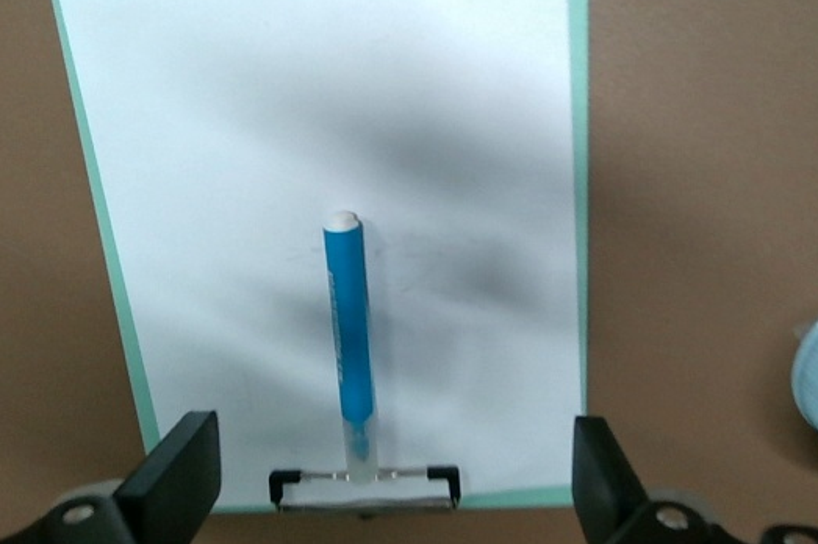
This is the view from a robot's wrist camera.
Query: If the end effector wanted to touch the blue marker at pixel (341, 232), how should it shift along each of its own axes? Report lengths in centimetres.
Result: 3.1 centimetres to the left / 3.9 centimetres up / 10.2 centimetres forward
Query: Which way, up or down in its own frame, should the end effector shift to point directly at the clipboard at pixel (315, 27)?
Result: up
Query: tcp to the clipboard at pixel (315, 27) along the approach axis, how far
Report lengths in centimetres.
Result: ~10.3 centimetres
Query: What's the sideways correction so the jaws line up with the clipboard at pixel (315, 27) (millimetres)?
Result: 41 millimetres to the left
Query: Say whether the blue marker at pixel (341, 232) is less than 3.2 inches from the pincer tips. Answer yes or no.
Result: no
